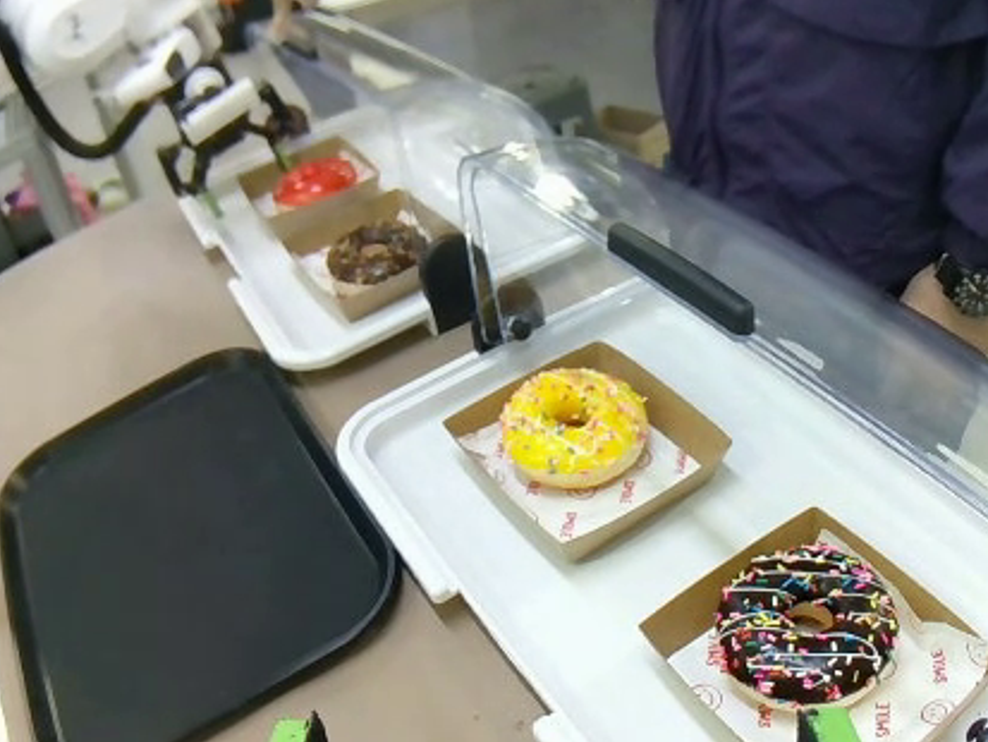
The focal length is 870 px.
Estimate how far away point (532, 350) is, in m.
0.61
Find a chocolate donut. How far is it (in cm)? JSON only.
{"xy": [804, 621], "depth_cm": 41.1}
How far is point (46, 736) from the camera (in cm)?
42.3
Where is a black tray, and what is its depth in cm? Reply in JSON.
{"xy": [194, 554], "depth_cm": 52.2}
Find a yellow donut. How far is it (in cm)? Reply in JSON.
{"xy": [572, 427], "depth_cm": 53.1}
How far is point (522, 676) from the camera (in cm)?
42.7
